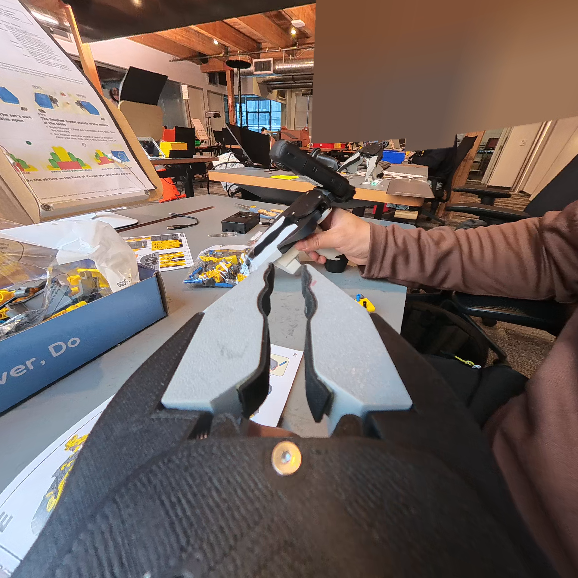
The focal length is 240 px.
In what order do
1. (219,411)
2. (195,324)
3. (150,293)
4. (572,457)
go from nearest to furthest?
(219,411) → (195,324) → (572,457) → (150,293)

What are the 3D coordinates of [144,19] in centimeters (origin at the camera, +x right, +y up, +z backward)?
(-245.1, 458.1, -412.6)

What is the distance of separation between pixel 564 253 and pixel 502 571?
1.315ft

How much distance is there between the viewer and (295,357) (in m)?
0.23

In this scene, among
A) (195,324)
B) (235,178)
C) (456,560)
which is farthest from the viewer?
(235,178)

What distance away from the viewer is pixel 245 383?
0.224 ft

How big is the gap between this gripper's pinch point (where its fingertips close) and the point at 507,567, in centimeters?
13.3

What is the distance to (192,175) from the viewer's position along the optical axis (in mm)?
2190

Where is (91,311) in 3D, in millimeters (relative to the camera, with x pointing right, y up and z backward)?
(-169, -19, -208)

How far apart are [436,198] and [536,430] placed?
10.672 ft

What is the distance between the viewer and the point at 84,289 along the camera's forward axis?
9.83 inches

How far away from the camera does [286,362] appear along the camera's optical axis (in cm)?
22.9

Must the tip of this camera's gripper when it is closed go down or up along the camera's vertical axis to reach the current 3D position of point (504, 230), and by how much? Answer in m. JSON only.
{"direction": "up", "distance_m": 0.065}

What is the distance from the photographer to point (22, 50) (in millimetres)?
440

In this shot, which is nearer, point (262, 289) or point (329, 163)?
point (262, 289)

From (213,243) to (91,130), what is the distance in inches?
13.09

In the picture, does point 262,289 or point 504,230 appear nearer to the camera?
point 262,289

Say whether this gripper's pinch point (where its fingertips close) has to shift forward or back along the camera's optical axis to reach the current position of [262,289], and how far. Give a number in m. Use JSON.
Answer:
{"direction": "back", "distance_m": 0.044}

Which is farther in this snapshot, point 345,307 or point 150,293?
point 150,293

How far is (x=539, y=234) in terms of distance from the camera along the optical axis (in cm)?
31.1

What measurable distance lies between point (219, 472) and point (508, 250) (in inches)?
16.44

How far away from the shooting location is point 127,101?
1558 mm

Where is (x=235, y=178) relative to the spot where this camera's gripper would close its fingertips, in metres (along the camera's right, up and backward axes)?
(-0.191, 0.380, -0.719)

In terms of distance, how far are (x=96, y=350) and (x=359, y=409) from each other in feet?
0.83

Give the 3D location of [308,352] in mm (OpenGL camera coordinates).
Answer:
(6, -20, -78)

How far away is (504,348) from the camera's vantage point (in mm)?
1250

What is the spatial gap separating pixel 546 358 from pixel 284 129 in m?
4.52
